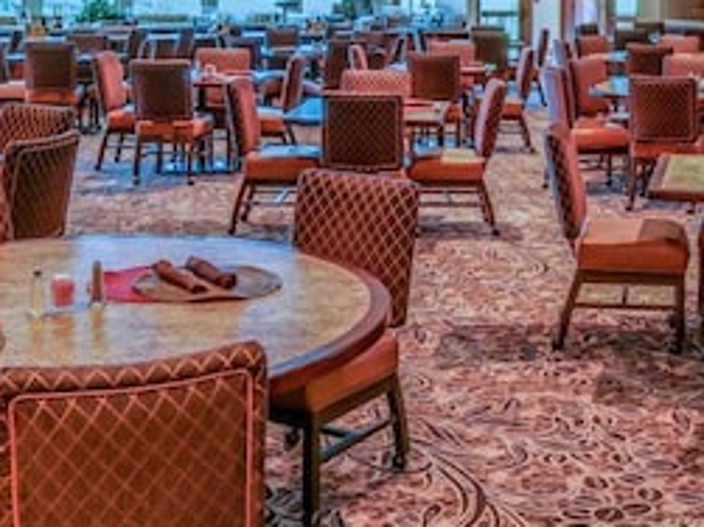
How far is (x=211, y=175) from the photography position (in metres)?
10.7

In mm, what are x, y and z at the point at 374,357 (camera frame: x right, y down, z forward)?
(68, 267, 3877)

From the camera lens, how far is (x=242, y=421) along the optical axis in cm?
242

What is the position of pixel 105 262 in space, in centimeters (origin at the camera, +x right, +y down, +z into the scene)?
(-68, -1, 382)

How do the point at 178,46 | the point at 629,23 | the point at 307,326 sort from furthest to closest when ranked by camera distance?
the point at 629,23 → the point at 178,46 → the point at 307,326

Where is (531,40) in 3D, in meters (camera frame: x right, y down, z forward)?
(2.72, -3.38, 19.96)

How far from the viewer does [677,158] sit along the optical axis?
5.89 meters

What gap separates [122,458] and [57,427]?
0.40 feet

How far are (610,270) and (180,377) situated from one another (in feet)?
10.8

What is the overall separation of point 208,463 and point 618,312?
4101 mm

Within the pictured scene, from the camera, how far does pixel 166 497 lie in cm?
241

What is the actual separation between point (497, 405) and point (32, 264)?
1.85m

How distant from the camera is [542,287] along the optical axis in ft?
22.2

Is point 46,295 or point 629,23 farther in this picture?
point 629,23

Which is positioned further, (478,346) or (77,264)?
(478,346)

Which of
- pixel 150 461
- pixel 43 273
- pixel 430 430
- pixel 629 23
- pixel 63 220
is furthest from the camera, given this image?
pixel 629 23

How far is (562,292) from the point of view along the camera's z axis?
21.8 feet

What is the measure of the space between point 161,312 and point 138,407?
93 centimetres

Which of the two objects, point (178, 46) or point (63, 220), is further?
point (178, 46)

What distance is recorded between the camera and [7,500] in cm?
236

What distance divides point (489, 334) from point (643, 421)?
4.27 feet

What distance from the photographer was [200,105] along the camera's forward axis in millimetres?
11554

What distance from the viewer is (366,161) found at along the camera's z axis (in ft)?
25.1
